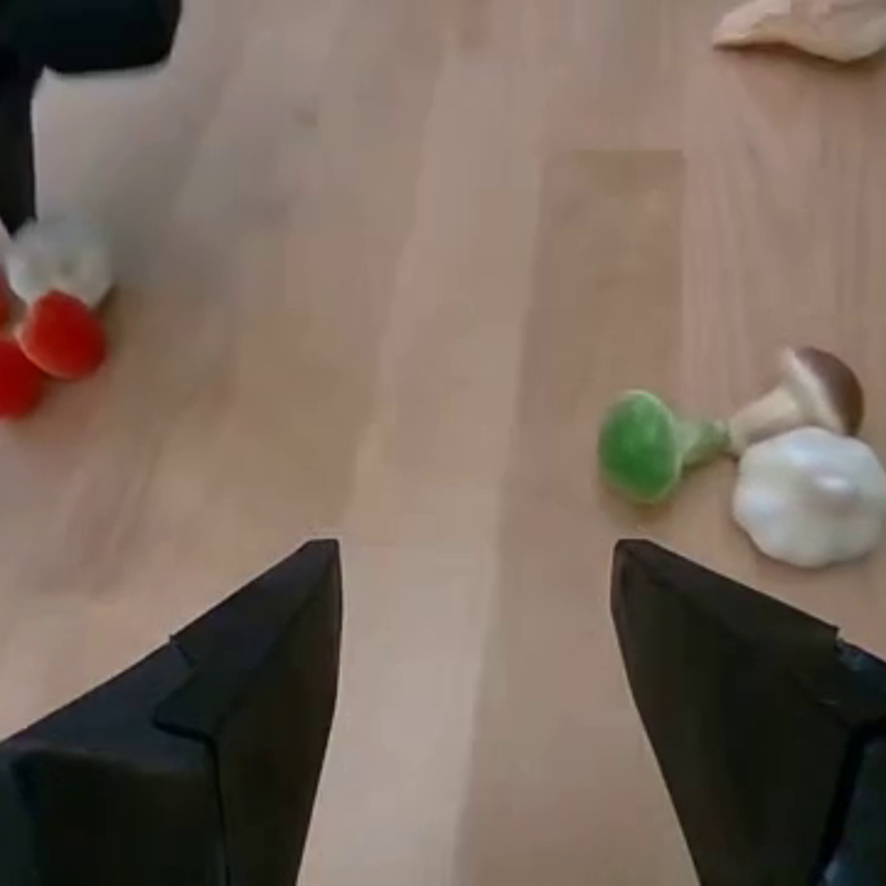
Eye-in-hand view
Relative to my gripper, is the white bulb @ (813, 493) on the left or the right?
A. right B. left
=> A. right
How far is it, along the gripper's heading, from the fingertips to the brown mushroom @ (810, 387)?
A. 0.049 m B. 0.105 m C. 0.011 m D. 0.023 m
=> B. 0.105 m
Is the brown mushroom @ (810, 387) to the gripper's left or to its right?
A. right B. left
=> A. right
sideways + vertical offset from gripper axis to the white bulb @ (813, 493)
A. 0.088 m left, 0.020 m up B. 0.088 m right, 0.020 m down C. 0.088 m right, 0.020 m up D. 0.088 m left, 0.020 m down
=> B. 0.088 m right, 0.020 m down
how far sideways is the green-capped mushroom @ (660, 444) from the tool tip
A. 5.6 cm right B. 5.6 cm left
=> A. 5.6 cm right
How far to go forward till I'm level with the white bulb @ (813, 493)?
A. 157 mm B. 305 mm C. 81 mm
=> C. 81 mm
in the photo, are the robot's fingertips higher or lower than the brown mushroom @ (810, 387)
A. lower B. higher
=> A. lower
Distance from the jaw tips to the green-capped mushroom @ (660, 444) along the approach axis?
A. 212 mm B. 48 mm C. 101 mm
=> C. 101 mm
